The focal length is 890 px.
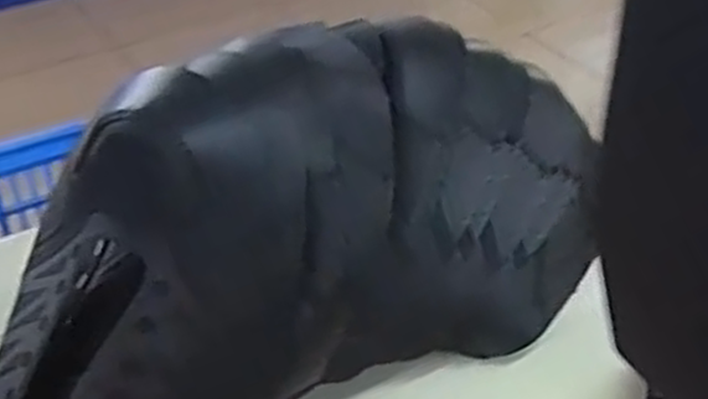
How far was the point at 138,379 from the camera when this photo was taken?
1.382ft

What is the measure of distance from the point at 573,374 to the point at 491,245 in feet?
0.378

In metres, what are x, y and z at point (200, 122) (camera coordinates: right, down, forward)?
(-0.073, -0.037, 0.433)

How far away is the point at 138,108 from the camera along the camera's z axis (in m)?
0.431

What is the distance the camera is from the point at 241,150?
437mm

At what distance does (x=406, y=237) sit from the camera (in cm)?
48.3

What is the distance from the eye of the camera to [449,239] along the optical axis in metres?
0.493

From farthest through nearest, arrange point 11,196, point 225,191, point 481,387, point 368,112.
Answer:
point 11,196 > point 481,387 > point 368,112 > point 225,191

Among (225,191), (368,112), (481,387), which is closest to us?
(225,191)

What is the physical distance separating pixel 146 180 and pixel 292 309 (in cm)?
9.3

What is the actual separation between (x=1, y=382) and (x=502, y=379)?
0.289 metres

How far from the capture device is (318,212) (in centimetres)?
43.7

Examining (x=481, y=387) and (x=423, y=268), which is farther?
(x=481, y=387)

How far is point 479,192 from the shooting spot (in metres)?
0.496

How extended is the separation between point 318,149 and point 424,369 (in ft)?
0.582

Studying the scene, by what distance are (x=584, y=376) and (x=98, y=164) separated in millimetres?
320

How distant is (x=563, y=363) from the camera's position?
56.2cm

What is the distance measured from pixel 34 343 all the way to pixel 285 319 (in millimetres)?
123

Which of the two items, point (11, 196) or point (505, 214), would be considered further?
point (11, 196)

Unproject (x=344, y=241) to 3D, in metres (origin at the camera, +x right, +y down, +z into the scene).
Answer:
(-0.005, 0.021, 0.451)

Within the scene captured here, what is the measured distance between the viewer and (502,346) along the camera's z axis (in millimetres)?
543

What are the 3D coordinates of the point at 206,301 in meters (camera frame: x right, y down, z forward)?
(-0.069, 0.048, 0.421)

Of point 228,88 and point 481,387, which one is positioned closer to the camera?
point 228,88
